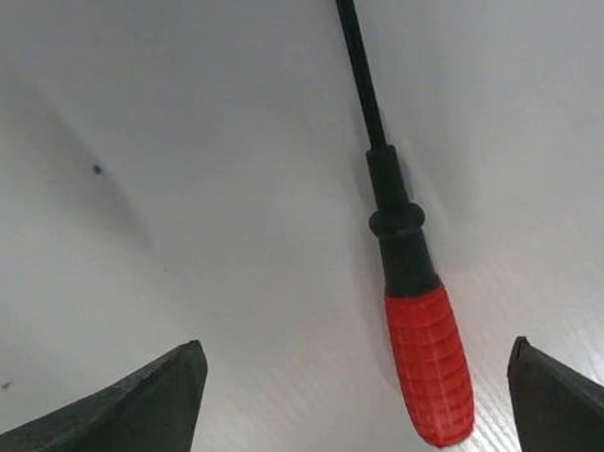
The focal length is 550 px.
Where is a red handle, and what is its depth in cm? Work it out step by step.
Location: (426, 342)
Edge pixels: (398, 375), (466, 360)
Apparent size = √((466 - 398)² + (375 - 360)²) = 70 px
Actual size ≈ 2.2 cm
Depth = focal length × actual size / apparent size = 550 × 2.2 / 70 = 17.3 cm
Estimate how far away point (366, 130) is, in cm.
15.7
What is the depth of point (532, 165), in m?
0.162
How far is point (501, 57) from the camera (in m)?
0.149
